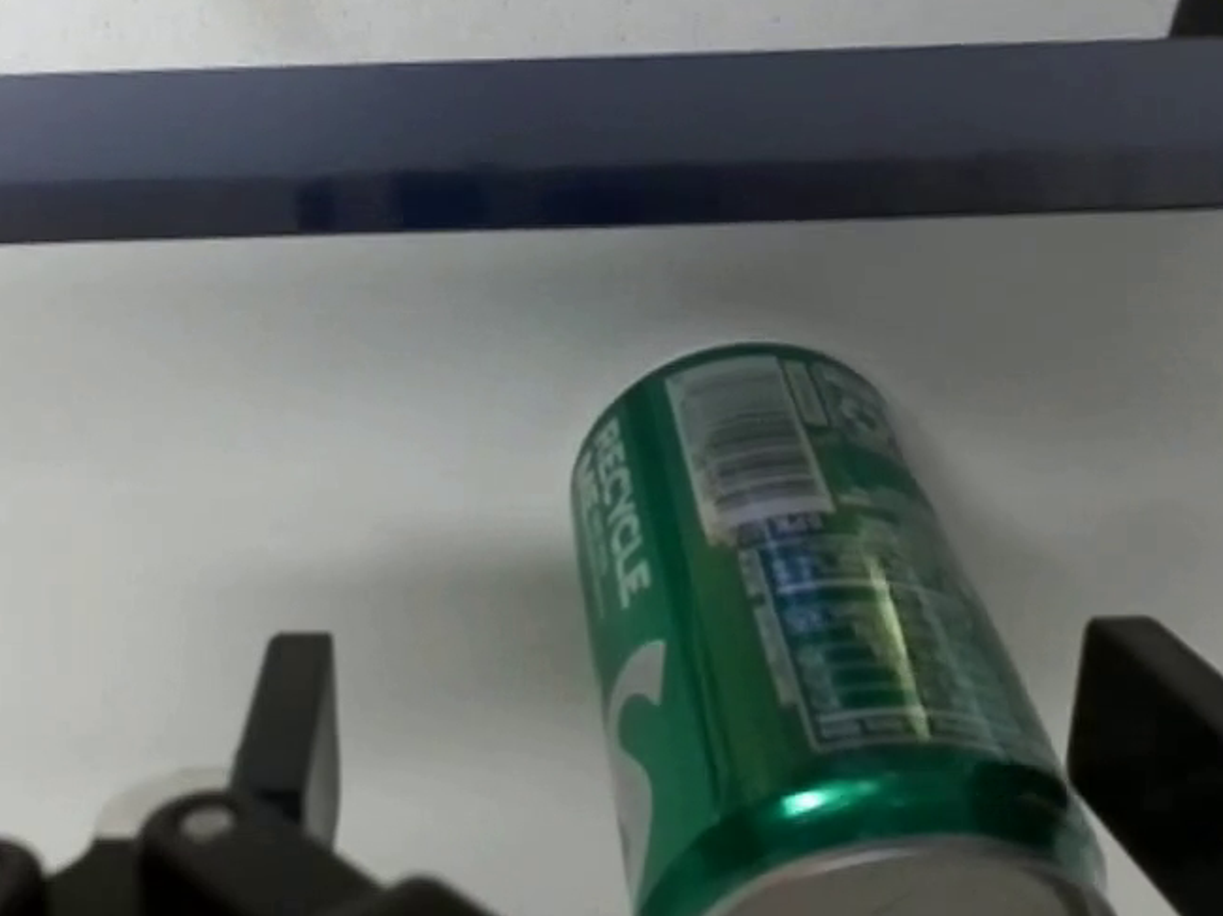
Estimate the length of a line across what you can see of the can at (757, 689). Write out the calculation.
Actual span ≈ 5.4 cm
Opposite edges: (601, 714), (1007, 651)
Span in pixels = √((1007 - 601)² + (714 - 651)²) = 411 px
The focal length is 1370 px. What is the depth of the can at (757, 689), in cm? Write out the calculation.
Depth = focal length × actual span / span in pixels = 1370 × 5.4 / 411 = 18.0 cm
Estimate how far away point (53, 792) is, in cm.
27.9
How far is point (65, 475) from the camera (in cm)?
23.5
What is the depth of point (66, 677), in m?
0.261
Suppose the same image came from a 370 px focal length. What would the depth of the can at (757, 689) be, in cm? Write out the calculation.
Depth = focal length × actual span / span in pixels = 370 × 5.4 / 411 = 4.9 cm
